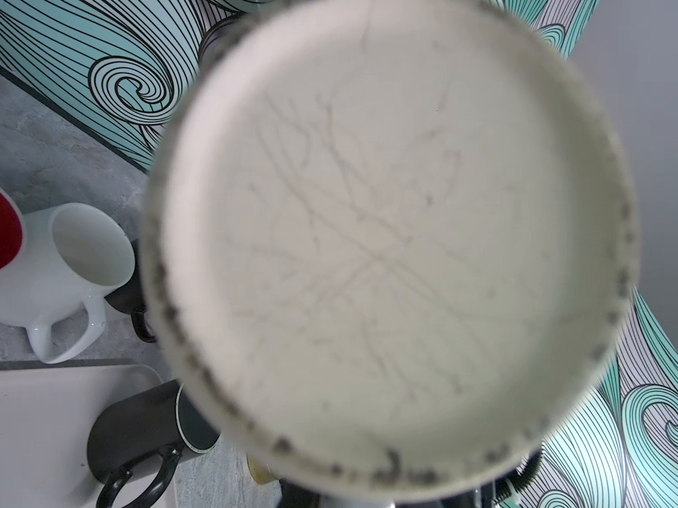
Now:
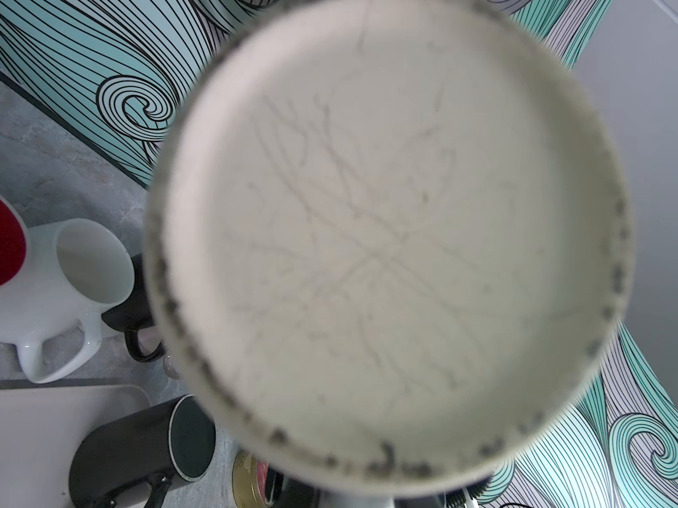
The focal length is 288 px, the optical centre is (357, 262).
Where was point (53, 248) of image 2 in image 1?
[49, 232]
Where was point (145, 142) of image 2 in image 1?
[142, 126]
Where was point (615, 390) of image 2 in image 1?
[629, 362]
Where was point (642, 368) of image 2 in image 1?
[659, 339]
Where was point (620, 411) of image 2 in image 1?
[634, 382]
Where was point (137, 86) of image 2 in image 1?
[129, 67]
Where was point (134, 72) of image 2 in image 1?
[125, 53]
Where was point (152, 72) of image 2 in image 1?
[143, 53]
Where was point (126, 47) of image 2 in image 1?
[115, 27]
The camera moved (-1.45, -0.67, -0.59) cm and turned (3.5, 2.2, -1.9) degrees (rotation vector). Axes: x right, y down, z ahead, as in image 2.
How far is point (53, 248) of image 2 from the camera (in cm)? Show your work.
Match in image 1: (49, 232)
Lens distortion: small
With the camera's turn undone = (49, 232) rotated by (-3.5, -2.2, 1.9) degrees = (27, 238)
Disparity in x = 27 - 53 = -26 px
Pixels from centre = 27 - 357 = -330 px
Depth = (focal length * move right - pixels from centre * move ahead) / disparity = (288 * (-1.45) - (-330) * (-0.59)) / (-26) = (-417.6 - 194.7) / (-26) = -612.3 / (-26) = 23.5 cm
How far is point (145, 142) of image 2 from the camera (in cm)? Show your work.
Match in image 1: (142, 126)
Lens distortion: small, but non-square pixels can throw off triangulation
Estimated depth ≈ 49.3 cm
